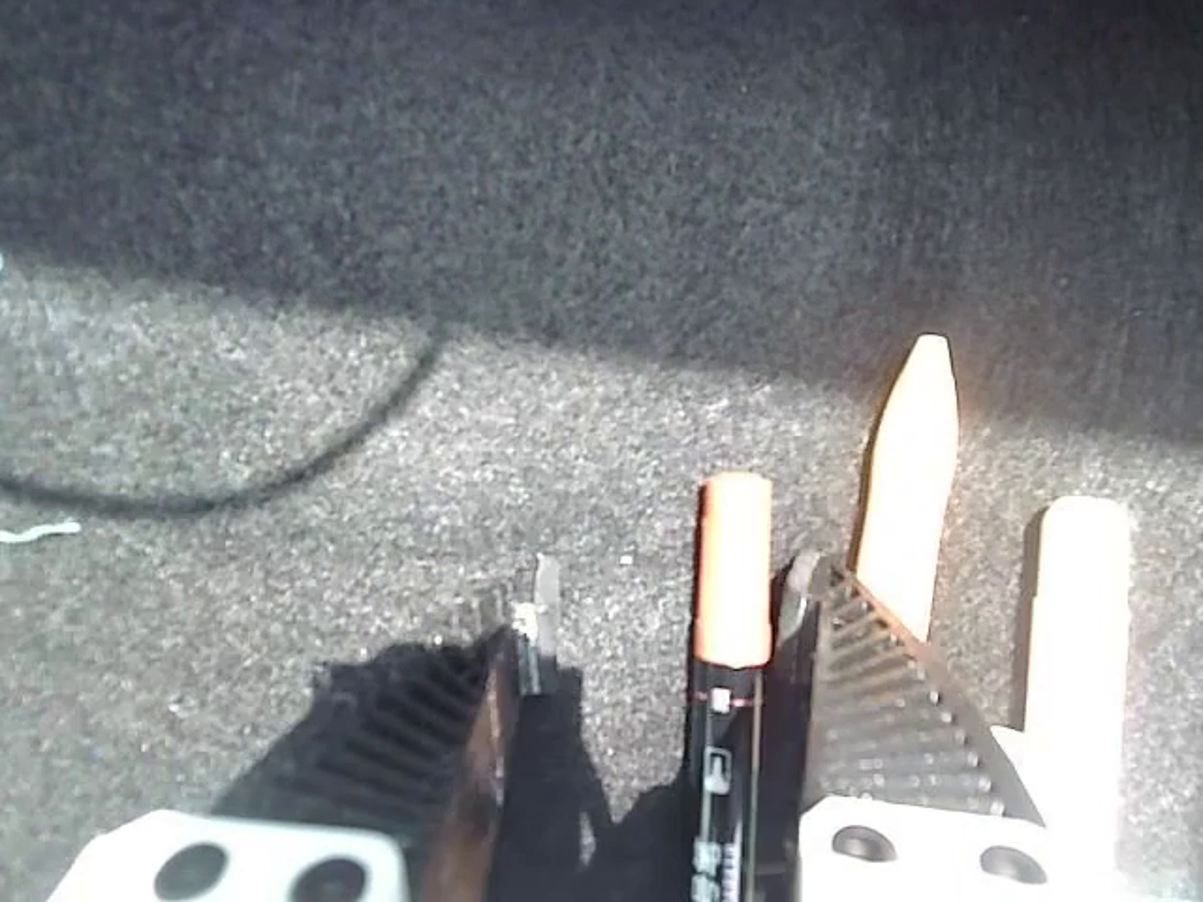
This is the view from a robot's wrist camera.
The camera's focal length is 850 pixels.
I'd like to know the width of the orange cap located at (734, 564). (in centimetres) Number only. 1.0
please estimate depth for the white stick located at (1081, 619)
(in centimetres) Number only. 12.8
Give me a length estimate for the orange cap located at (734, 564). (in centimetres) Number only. 2.8
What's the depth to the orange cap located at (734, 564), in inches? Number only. 4.6
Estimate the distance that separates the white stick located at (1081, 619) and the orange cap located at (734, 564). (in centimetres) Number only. 5.6
